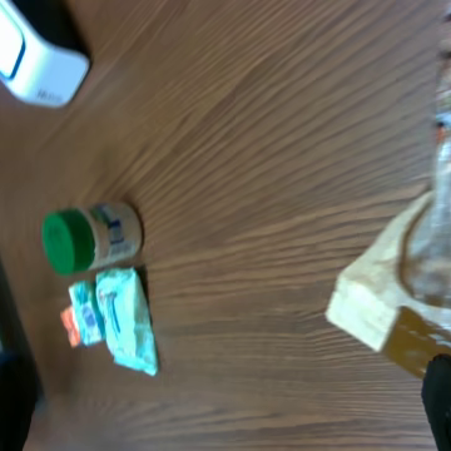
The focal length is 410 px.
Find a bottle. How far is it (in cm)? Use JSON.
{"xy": [92, 236], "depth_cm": 39.9}
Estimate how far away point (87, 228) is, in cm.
39.6
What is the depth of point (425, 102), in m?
0.236
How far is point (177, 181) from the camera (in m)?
0.394
